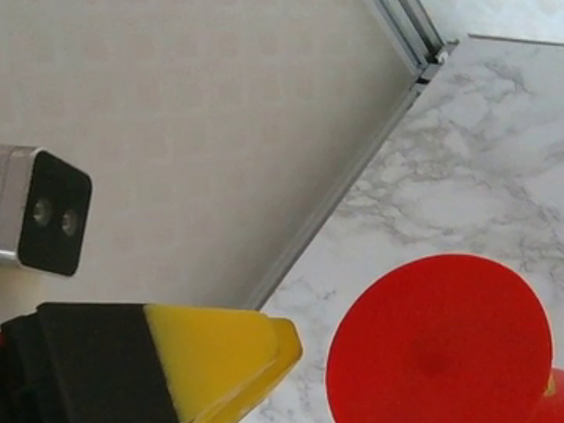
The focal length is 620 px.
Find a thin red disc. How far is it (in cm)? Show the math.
Position in the image: (442, 351)
Endpoints: (329, 364), (550, 364)
Size in pixels = 550 - 329 = 221 px
Actual size ≈ 7.3 cm
Distance from the camera = focal length × actual size / size in pixels = 620 × 7.3 / 221 = 20.5 cm
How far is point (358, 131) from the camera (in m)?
0.798
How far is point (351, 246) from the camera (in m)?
0.673
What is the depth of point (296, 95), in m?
0.725
